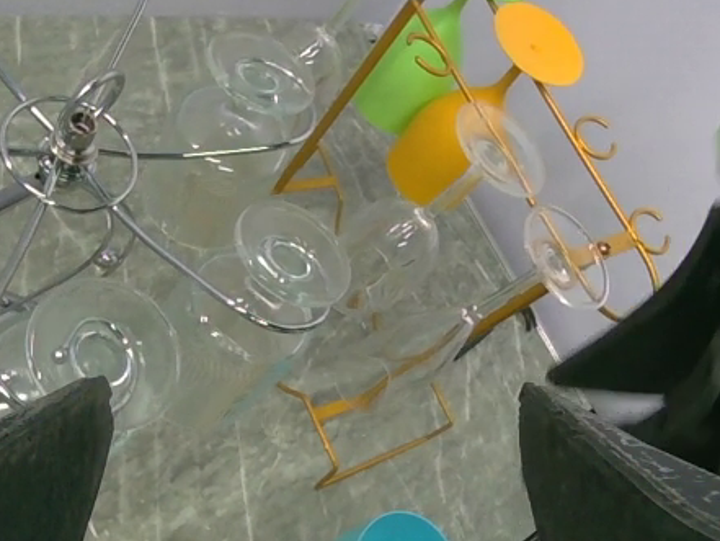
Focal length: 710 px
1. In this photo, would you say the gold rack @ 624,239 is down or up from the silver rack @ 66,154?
down
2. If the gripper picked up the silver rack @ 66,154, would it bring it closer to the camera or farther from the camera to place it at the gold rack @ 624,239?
farther
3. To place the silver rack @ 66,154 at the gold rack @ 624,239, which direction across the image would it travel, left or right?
right
